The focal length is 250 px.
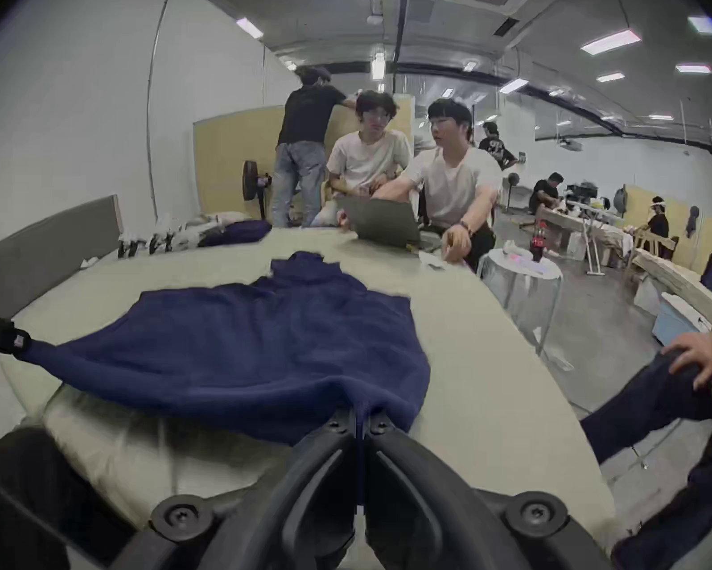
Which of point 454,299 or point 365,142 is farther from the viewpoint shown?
point 365,142

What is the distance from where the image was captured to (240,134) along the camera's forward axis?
186.6cm

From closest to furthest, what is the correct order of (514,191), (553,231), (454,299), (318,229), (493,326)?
1. (493,326)
2. (454,299)
3. (318,229)
4. (553,231)
5. (514,191)

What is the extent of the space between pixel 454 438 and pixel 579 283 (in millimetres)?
2643

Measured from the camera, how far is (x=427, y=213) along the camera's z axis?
1.381 m

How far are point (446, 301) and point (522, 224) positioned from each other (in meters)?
4.832

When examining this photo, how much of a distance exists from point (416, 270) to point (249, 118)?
212.8cm

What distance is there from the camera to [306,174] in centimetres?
154.2

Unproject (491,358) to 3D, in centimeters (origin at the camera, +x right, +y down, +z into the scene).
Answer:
(21.6, 11.4, 35.3)

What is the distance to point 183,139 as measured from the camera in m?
1.776

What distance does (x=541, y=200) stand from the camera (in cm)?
345.1

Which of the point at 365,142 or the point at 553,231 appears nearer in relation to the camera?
the point at 365,142

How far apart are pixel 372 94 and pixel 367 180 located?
53.6cm

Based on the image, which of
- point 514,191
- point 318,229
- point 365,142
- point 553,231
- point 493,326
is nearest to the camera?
point 493,326

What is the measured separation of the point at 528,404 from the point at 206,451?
400 millimetres

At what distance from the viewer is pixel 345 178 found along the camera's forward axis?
1.542 meters

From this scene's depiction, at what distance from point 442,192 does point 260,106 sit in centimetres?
175.6

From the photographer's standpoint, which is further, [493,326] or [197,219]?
[197,219]

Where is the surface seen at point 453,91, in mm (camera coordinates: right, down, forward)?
(2672, -5459, 5462)

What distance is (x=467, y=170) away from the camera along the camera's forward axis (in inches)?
43.34

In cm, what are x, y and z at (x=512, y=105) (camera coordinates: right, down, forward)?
(446.9, -530.1, 522.8)

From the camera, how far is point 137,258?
0.942m

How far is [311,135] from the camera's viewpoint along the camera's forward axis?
58.66 inches
